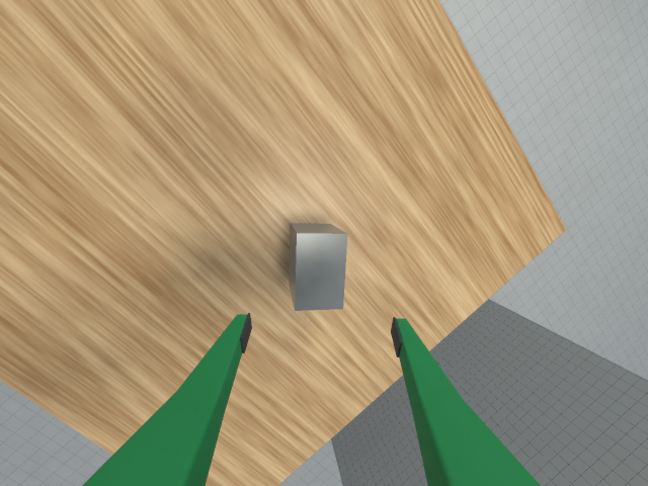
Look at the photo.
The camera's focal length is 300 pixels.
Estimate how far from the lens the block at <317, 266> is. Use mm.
234
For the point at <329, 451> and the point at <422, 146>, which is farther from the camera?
point at <329, 451>
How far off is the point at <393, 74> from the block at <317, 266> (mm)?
197
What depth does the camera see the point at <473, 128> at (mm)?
305
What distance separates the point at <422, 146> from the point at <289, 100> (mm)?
138
